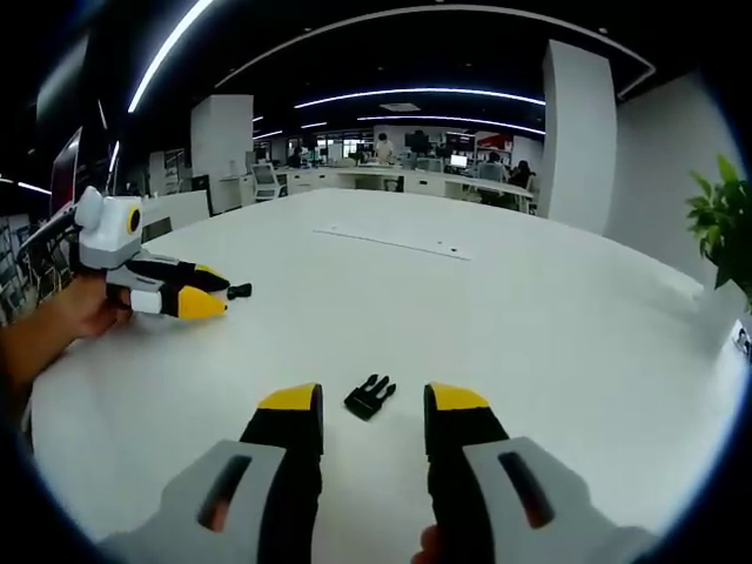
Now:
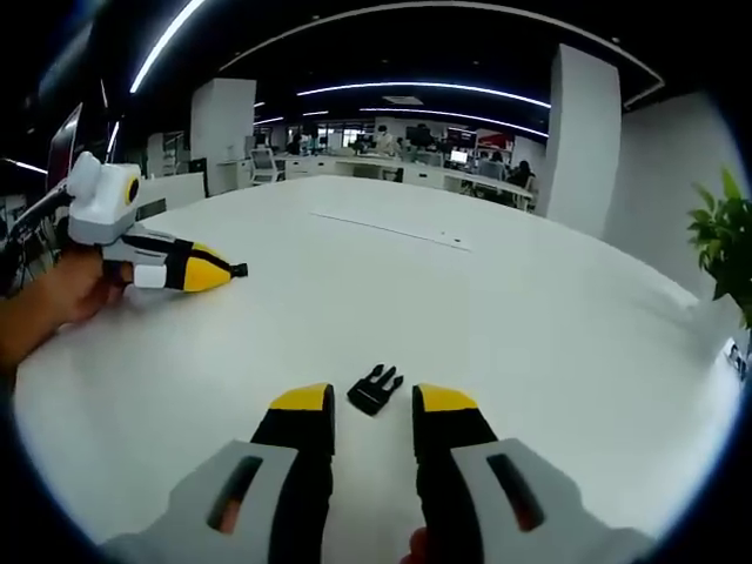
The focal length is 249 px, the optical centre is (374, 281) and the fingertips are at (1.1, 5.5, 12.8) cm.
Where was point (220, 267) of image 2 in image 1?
[211, 294]
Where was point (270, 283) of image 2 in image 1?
[273, 301]
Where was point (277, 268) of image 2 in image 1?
[280, 286]
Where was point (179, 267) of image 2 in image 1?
[172, 295]
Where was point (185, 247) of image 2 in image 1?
[187, 269]
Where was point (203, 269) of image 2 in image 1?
[195, 298]
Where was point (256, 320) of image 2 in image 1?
[260, 337]
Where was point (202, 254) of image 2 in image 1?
[202, 277]
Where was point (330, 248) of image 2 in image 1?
[330, 264]
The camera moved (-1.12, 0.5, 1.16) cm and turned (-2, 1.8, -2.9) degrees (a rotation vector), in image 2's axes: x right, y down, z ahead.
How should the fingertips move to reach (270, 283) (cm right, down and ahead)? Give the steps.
Match in image 1: (273, 301)
Lens distortion: small
With the camera's turn undone = (273, 301) rotated by (2, -1.8, 2.9) degrees = (263, 287)
Shift in x = 263 - 270 = -7 px, too small to triangulate
Estimated depth ≈ 22.7 cm
Right of the camera ≈ -10.1 cm
Down from the camera ≈ 0.2 cm
From the fingertips = (right, down, depth) - fingertips = (-10.1, 0.2, 22.7) - (1.1, 5.5, 12.8) = (-11.2, -5.3, 9.9) cm
Between the fingers? no
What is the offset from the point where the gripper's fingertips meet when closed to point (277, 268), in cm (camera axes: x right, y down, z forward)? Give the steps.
Match in image 1: (280, 286)
Lens distortion: small
With the camera's turn undone = (280, 286) rotated by (2, -1.8, 2.9) degrees = (271, 272)
Shift in x = 271 - 277 = -6 px, too small to triangulate
Estimated depth ≈ 25.5 cm
Right of the camera ≈ -10.5 cm
Down from the camera ≈ -1.4 cm
From the fingertips = (right, down, depth) - fingertips = (-10.5, -1.4, 25.5) - (1.1, 5.5, 12.8) = (-11.6, -6.9, 12.7) cm
Between the fingers? no
